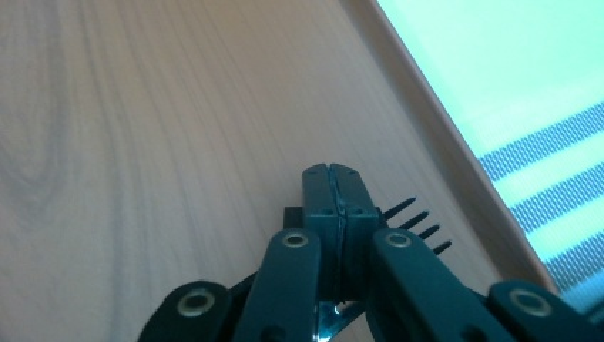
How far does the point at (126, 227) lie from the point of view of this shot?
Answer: The depth is 10.9 cm.
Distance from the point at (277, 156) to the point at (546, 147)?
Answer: Close to 11.5 cm.
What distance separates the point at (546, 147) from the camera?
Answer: It's about 13.2 cm away.
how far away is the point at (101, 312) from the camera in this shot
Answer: Its depth is about 10.0 cm.
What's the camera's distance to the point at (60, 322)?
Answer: Roughly 9.9 cm from the viewpoint.
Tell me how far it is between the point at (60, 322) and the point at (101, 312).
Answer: Approximately 1.2 cm.
